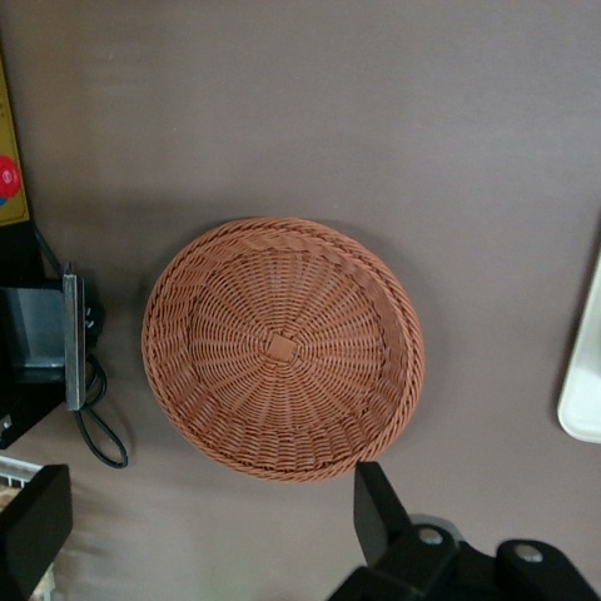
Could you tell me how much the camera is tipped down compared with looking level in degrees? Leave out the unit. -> 71
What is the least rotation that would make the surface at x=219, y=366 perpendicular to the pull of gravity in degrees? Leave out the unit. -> 1
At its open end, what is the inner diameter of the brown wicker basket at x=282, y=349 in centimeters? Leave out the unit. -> 27.2
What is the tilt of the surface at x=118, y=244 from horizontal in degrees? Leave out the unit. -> 0
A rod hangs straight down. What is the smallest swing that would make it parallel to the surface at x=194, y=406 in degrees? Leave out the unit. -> 36
